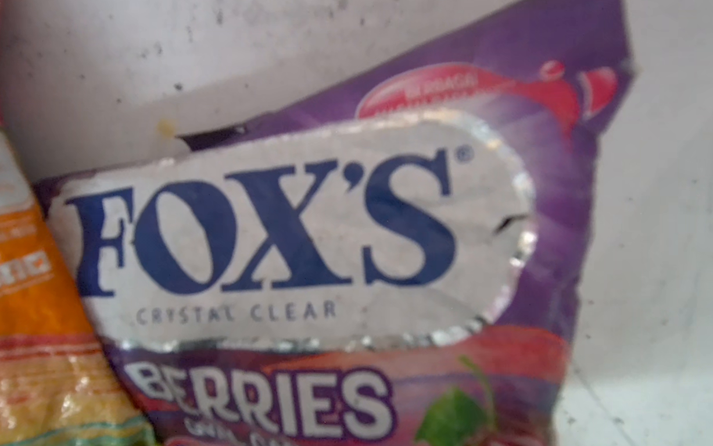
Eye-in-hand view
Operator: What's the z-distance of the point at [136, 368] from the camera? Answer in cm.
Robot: 6.8 cm
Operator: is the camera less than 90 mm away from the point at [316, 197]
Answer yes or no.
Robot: yes
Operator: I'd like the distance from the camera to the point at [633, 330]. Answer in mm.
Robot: 106 mm
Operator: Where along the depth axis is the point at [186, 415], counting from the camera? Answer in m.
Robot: 0.071 m
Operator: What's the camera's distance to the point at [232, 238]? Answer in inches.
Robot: 2.6 in
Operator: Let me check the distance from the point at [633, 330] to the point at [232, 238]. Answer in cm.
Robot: 10.3 cm
